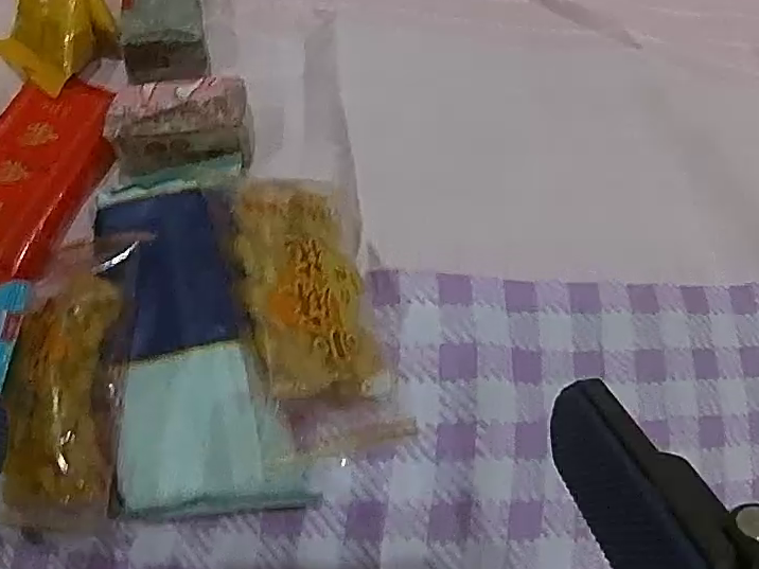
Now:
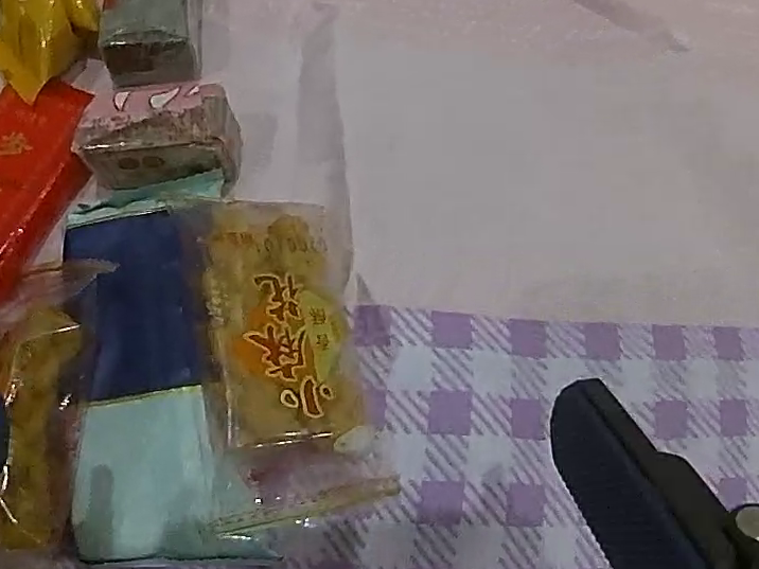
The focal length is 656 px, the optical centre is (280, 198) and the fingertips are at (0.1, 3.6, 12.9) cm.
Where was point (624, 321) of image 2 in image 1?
[604, 281]
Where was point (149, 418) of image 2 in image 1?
[187, 373]
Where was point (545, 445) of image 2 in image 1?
[544, 396]
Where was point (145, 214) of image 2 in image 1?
[174, 192]
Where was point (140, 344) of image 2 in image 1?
[175, 307]
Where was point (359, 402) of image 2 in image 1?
[379, 351]
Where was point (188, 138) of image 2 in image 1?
[213, 123]
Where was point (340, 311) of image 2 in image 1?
[356, 272]
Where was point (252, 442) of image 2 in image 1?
[289, 387]
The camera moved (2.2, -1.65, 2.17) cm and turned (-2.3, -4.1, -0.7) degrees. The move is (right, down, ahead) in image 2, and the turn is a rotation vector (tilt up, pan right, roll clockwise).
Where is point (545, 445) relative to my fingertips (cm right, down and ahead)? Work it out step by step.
In image 1: (544, 396)
Lens distortion: too large to triangulate
Estimated depth ≈ 17.1 cm
Right of the camera ≈ 7.8 cm
Down from the camera ≈ 7.2 cm
From the fingertips = (right, down, depth) - fingertips = (7.8, 7.2, 17.1) - (0.1, 3.6, 12.9) = (7.7, 3.6, 4.2) cm
Between the fingers? no
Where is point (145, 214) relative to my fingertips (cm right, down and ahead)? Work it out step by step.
In image 1: (174, 192)
Lens distortion: small
With the camera's turn undone = (174, 192) rotated by (2.3, 4.1, 0.7) degrees = (222, 165)
Shift in x = 222 - 145 = 77 px
Pixels from centre = 222 - 280 = -58 px
Depth = (focal length · move right - pixels from centre · move ahead) / shift = (656 · 2.2 - (-58) · 2.17) / 77 = (1443.2 - (-125.86)) / 77 = 1569.06 / 77 = 20.4 cm
Right of the camera = (x - centre x) · depth / focal length = (145 - 280) · 20.4 / 656 = -4.2 cm
Down from the camera = (y - centre y) · depth / focal length = (214 - 198) · 20.4 / 656 = 0.5 cm
From the fingertips = (right, down, depth) - fingertips = (-4.2, 0.5, 20.4) - (0.1, 3.6, 12.9) = (-4.3, -3.1, 7.5) cm
Between the fingers? no
